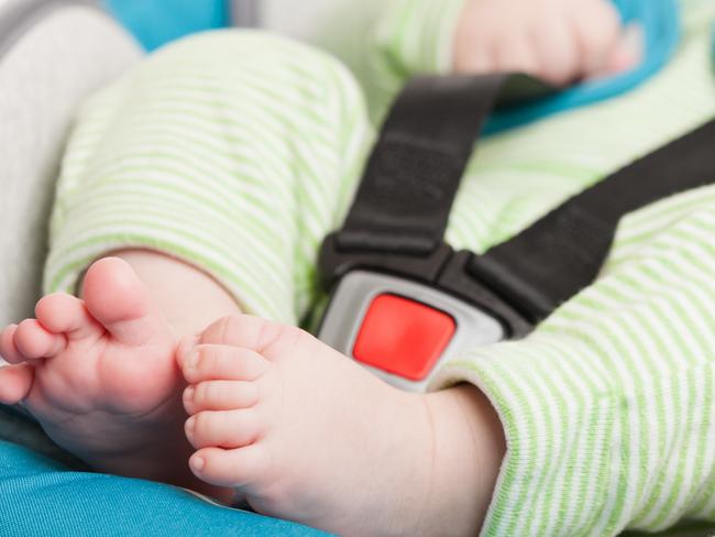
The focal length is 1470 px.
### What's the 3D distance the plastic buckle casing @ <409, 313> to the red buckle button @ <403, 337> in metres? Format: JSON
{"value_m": 0.009}

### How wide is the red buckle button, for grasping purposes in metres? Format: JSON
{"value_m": 0.028}

